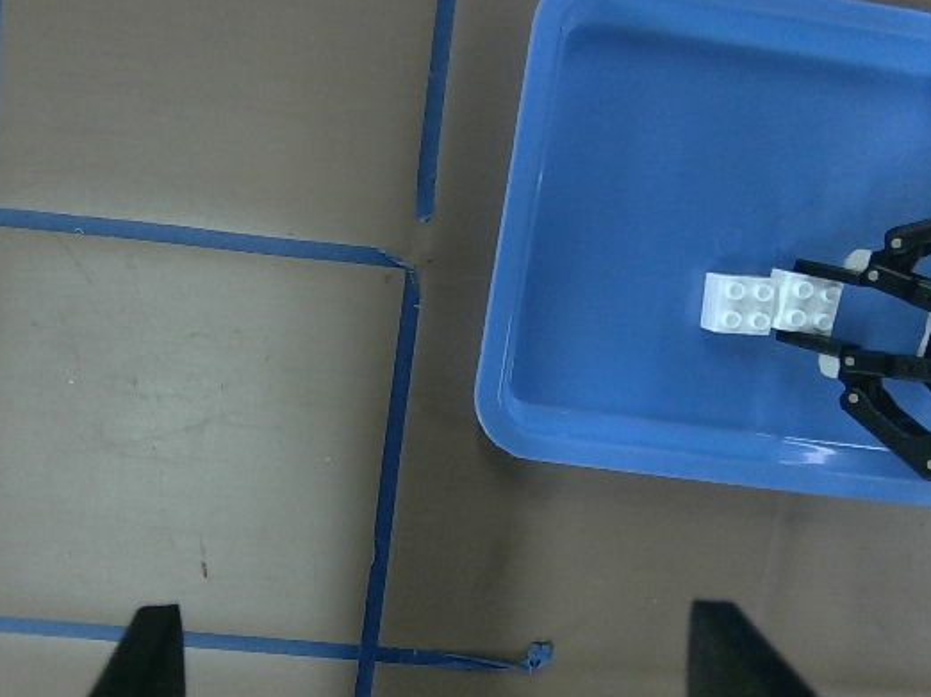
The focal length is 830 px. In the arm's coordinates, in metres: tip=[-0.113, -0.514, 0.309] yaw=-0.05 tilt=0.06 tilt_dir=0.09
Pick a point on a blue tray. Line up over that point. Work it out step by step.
Blue tray: pixel (714, 123)
Where the gripper would land: (370, 357)
Offset right in the picture ≈ 0.196 m
Offset up in the picture ≈ 0.129 m
Picture right, in the arm's axes = (cos(yaw), sin(yaw)) = (cos(-0.05), sin(-0.05)) = (0.999, -0.050)
Picture up, in the arm's axes = (-sin(yaw), cos(yaw)) = (0.050, 0.999)
Move = offset right · picture right + offset up · picture up = 0.196 · (0.999, -0.050) + 0.129 · (0.050, 0.999) = (0.202, 0.119) m
Goal = tip + move = (-0.113, -0.514) + (0.202, 0.119) = (0.089, -0.395) m
Distance to move = √(0.202² + 0.119²) = 0.234 m
Already lined up (within 0.02 m)? 0.234 ≥ 0.02, so no
